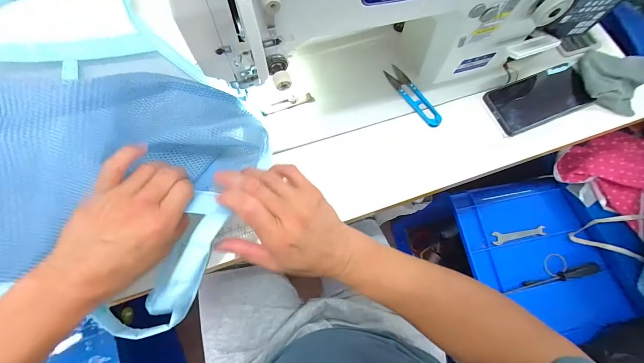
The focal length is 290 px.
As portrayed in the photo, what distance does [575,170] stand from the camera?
661mm

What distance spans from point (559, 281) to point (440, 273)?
0.55 metres

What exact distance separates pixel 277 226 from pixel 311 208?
41 mm

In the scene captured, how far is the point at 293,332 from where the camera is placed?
44.4 centimetres

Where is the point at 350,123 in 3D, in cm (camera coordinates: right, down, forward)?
(4.3, -8.8, 43.7)

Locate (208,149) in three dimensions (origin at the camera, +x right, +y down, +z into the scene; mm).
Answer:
(-140, -39, 354)

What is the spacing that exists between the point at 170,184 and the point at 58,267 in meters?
0.10

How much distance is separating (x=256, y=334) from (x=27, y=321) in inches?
10.81

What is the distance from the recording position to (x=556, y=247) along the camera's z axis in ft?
2.17

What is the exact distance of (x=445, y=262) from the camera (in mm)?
1068

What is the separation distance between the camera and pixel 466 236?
64.3 cm

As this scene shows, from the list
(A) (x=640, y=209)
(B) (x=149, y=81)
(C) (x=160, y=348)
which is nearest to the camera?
(B) (x=149, y=81)

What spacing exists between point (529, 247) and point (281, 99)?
2.174 feet

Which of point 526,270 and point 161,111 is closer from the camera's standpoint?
point 161,111

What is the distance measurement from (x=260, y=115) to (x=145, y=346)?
2.924ft

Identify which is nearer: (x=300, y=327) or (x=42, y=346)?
(x=42, y=346)

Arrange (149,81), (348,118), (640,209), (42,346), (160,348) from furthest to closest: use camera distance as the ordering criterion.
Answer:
(160,348) → (640,209) → (348,118) → (149,81) → (42,346)

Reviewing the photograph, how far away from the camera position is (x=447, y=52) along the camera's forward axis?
0.40 metres

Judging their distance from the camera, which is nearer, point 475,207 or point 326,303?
point 326,303

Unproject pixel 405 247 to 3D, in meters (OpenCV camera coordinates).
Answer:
(0.309, 0.246, 1.065)

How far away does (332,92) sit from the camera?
17.30 inches

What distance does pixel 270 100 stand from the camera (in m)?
0.42

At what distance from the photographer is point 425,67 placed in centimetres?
43.7
